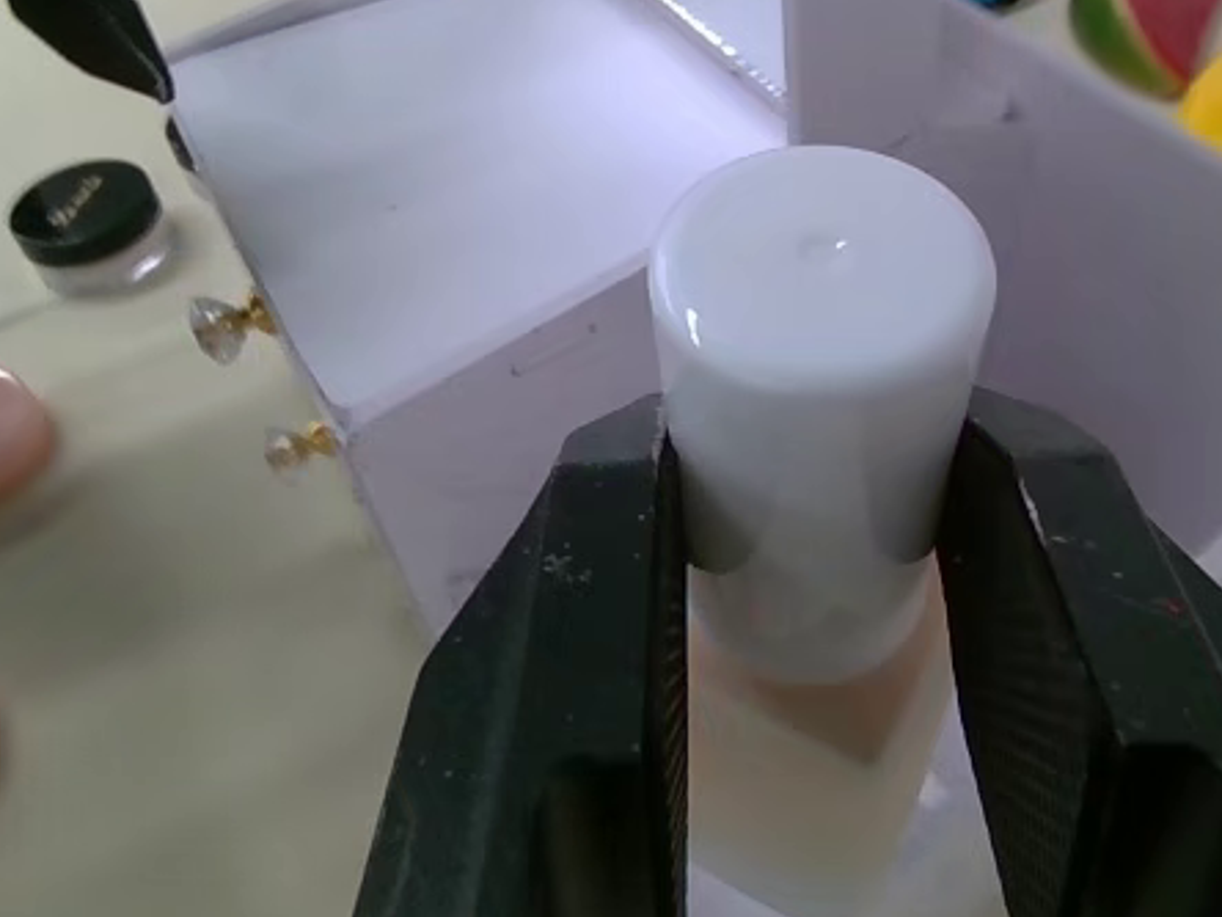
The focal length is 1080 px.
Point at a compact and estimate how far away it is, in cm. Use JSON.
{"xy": [94, 229], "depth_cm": 42.4}
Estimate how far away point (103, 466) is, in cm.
36.6
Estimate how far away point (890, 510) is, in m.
0.084
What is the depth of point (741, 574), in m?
0.090
